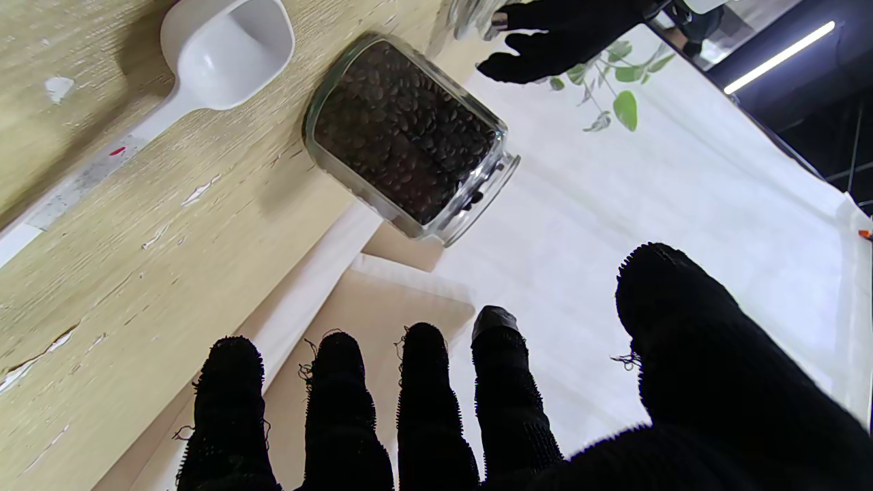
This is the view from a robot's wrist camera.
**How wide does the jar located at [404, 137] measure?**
141 millimetres.

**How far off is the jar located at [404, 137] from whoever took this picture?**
252 millimetres.

